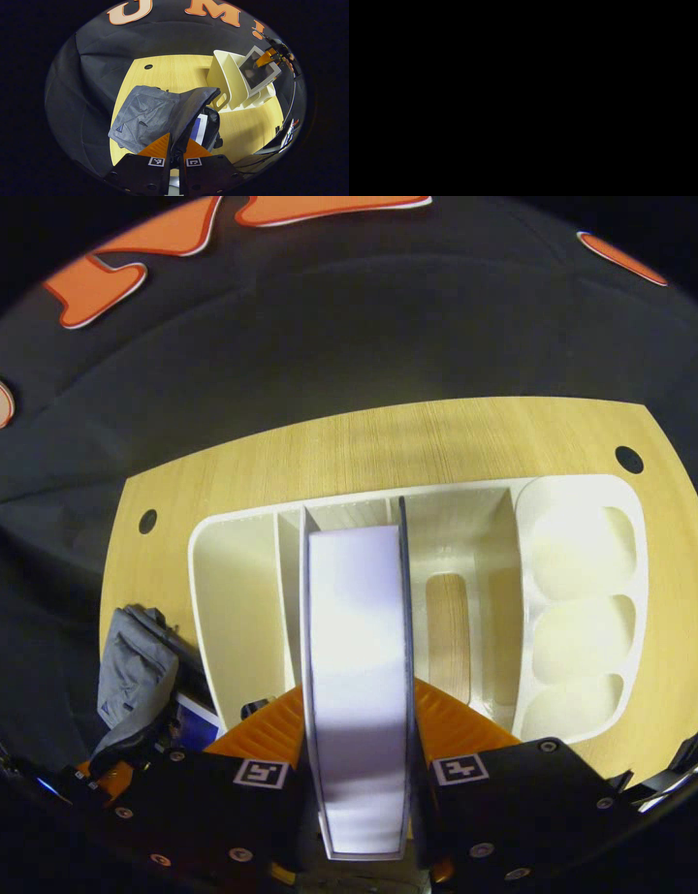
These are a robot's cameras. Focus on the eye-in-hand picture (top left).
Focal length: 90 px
Find the distance between the white bookshelf located at (231,81) and the camera. Tell me briefly.
Close to 321 mm.

What's the camera depth reading for the wooden table located at (169,71)? Tell me briefly.
I'd estimate 483 mm.

Please tell me the depth of the grey schoolbag located at (144,114) as seen from the camera. Tell me briefly.
I'd say 305 mm.

Please give distance of the grey schoolbag located at (144,114) from the wooden table located at (169,71). Tell me briefly.
Close to 320 mm.

For this image, determine the depth of pixel (210,99). Tell me briefly.
It's about 109 mm away.

